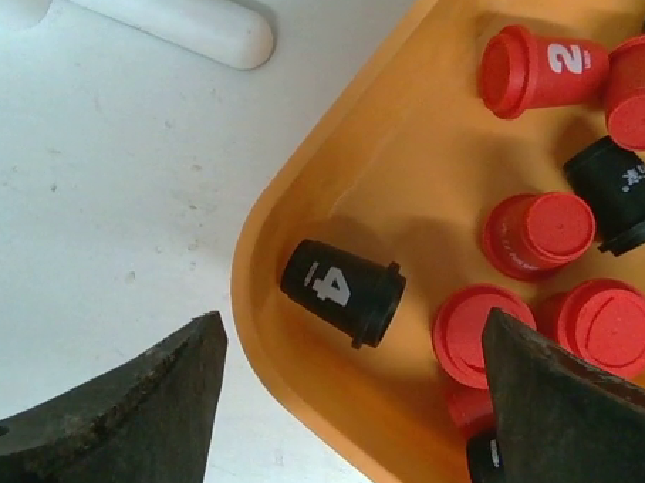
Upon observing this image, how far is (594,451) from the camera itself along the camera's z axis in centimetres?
8.5

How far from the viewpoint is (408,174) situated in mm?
238

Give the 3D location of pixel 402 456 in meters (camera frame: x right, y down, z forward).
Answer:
(0.027, 0.074, 0.189)

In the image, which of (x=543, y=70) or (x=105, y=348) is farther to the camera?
(x=105, y=348)

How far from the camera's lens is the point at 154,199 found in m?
0.24

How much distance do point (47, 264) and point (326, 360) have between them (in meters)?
0.13

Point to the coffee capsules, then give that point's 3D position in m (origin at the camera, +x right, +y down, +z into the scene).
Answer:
(541, 235), at (0.077, -0.002, 0.196)

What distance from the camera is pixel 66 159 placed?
0.793ft

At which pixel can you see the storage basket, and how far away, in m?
(331,147), 0.188 m

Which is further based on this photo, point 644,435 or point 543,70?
point 543,70

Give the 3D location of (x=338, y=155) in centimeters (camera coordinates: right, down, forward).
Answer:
(0.6, -3.1, 20.3)

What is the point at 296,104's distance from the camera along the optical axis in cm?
24.4

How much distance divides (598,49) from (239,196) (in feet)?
0.51

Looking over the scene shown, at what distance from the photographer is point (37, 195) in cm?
24.1

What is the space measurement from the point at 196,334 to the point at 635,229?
0.17 m

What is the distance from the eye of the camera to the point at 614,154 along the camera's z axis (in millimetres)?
213

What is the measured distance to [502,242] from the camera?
0.714 feet

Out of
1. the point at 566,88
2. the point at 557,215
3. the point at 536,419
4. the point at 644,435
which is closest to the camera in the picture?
the point at 644,435

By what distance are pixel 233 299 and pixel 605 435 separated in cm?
11.4
